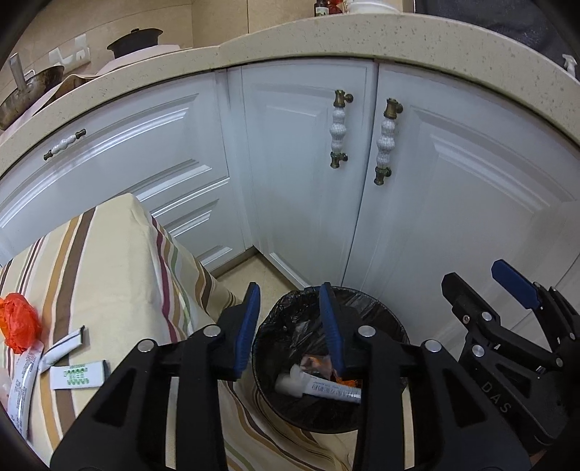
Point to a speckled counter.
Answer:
(326, 36)

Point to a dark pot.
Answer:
(136, 40)

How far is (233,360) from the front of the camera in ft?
0.221

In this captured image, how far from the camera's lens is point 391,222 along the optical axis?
0.321 metres

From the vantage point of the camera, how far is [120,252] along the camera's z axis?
0.185m

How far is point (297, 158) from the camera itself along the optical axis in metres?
0.415

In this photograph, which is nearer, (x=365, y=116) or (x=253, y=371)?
(x=365, y=116)

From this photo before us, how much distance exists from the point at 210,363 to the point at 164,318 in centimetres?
13.8

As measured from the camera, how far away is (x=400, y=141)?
24.6 cm

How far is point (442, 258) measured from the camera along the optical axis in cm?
27.0

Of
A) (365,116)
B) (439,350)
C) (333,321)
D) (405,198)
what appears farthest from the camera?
(405,198)

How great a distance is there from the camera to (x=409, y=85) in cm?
19.3

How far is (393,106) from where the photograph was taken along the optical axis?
0.677 ft

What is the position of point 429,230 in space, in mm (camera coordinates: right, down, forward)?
(195, -5, 272)

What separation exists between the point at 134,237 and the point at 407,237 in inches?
14.43

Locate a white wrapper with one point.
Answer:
(22, 384)

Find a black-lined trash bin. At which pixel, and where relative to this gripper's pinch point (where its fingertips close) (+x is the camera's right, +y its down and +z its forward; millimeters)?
(377, 312), offset (163, 111, 251)

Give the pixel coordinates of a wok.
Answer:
(29, 91)

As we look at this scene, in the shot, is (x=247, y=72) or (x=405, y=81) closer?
(x=405, y=81)

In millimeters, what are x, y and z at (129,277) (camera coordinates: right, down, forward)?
(-147, 39, 163)

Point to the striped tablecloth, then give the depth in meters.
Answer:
(109, 275), 0.160 meters

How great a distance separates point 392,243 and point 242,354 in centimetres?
32.2

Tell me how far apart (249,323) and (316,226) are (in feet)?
1.306
